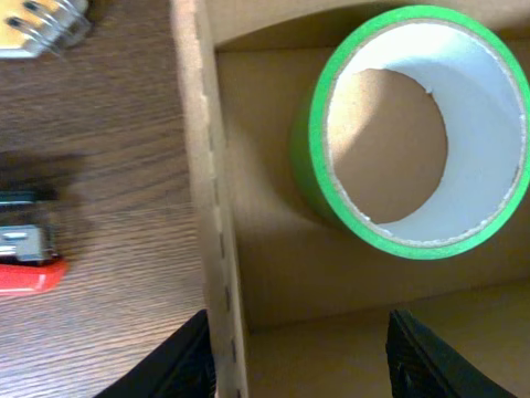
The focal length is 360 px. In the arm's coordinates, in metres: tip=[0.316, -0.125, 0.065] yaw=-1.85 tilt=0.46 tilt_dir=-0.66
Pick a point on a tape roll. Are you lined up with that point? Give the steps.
Tape roll: at (423, 42)
Spot straight below the gripper: (276, 266)
Error right in the picture ≈ 0.055 m
Error up in the picture ≈ 0.096 m
Picture right, in the arm's axes = (cos(yaw), sin(yaw)) = (cos(-1.85), sin(-1.85)) = (-0.276, -0.961)
Picture up, in the arm's axes = (-sin(yaw), cos(yaw)) = (0.961, -0.276)
Move = error right × picture right + error up × picture up = 0.055 × (-0.276, -0.961) + 0.096 × (0.961, -0.276) = (0.077, -0.079) m
New position = tip + move = (0.316, -0.125) + (0.077, -0.079) = (0.393, -0.204) m
Length of the move = √(0.077² + (-0.079)²) = 0.110 m
Lined up (within 0.02 m)? 0.110 ≥ 0.02, so no
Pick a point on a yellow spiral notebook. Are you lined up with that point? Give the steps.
Yellow spiral notebook: at (3, 28)
Spot straight below the gripper: (276, 266)
Error right in the picture ≈ -0.104 m
Error up in the picture ≈ 0.096 m
Picture right, in the arm's axes = (cos(yaw), sin(yaw)) = (cos(-1.85), sin(-1.85)) = (-0.276, -0.961)
Picture up, in the arm's axes = (-sin(yaw), cos(yaw)) = (0.961, -0.276)
Move = error right × picture right + error up × picture up = -0.104 × (-0.276, -0.961) + 0.096 × (0.961, -0.276) = (0.121, 0.073) m
New position = tip + move = (0.316, -0.125) + (0.121, 0.073) = (0.437, -0.052) m
Length of the move = √(0.121² + 0.073²) = 0.141 m
Lined up (within 0.02 m)? 0.141 ≥ 0.02, so no
